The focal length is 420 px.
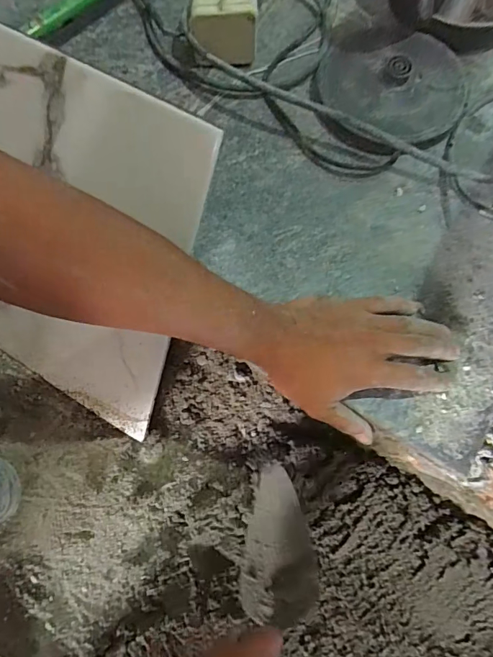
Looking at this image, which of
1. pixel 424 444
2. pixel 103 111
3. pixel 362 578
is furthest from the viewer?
pixel 362 578

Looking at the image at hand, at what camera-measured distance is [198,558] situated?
0.493 m

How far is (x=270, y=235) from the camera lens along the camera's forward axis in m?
0.415

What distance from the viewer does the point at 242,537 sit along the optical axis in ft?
1.612

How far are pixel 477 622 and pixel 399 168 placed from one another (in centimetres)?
49.8

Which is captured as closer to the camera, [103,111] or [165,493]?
[103,111]

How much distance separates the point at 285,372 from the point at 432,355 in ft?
0.421

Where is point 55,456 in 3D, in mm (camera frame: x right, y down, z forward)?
(-249, 166, 523)

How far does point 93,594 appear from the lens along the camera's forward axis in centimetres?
48.0

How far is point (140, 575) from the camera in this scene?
0.491 meters

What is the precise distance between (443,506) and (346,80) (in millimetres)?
491

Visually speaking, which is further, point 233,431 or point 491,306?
point 233,431

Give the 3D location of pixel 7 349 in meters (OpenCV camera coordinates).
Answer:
(-0.334, 0.029, 0.562)

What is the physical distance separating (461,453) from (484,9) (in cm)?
45.8

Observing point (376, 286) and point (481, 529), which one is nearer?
point (376, 286)

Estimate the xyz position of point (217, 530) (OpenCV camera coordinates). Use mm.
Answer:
(-35, 241, 494)

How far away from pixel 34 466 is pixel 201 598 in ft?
0.861

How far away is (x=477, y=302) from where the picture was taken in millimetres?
408

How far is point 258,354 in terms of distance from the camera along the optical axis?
0.318 meters

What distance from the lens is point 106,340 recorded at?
463mm

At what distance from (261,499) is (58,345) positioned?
313 millimetres

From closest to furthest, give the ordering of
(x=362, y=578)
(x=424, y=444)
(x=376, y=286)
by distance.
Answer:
(x=424, y=444)
(x=376, y=286)
(x=362, y=578)

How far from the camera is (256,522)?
0.486 meters
